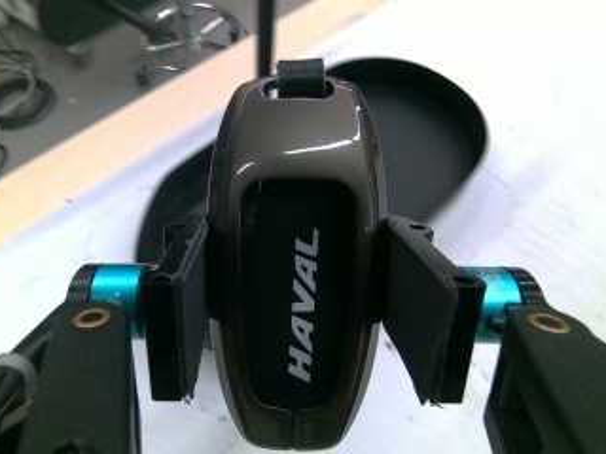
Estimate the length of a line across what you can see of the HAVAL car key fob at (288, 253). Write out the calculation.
True size ~ 3.3 cm
Edges: (208, 248), (369, 259)
Apparent size = sqrt((369 - 208)**2 + (259 - 248)**2) = 161 px
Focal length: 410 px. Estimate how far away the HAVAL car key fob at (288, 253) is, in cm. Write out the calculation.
Depth = focal length * true size / apparent size = 410 * 3.3 / 161 = 8.4 cm
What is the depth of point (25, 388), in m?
0.060
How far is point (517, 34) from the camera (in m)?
0.415
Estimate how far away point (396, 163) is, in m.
0.339
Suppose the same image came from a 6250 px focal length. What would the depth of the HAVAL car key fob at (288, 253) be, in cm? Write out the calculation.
Depth = focal length * true size / apparent size = 6250 * 3.3 / 161 = 128.1 cm
